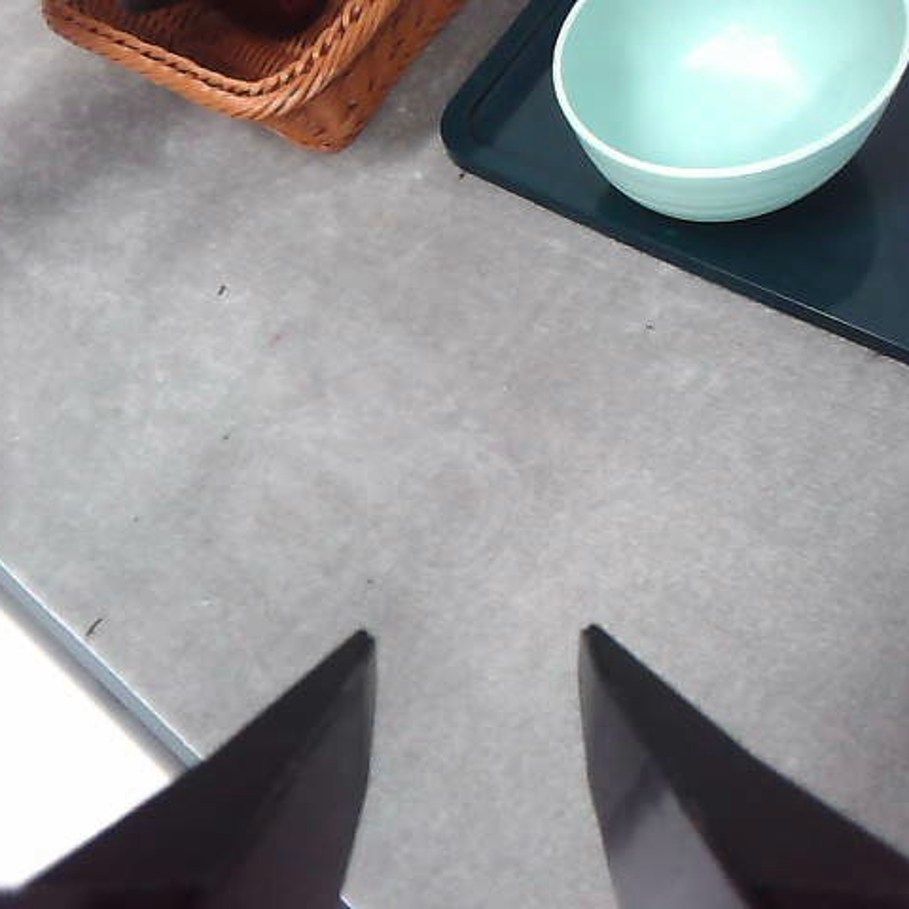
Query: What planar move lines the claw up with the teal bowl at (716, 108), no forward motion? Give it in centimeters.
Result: right: 10, then up: 8
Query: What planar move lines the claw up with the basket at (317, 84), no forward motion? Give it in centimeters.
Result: left: 6, then up: 9
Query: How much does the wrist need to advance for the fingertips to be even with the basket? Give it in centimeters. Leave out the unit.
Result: 27
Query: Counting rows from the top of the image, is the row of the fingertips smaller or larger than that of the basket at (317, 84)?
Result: larger
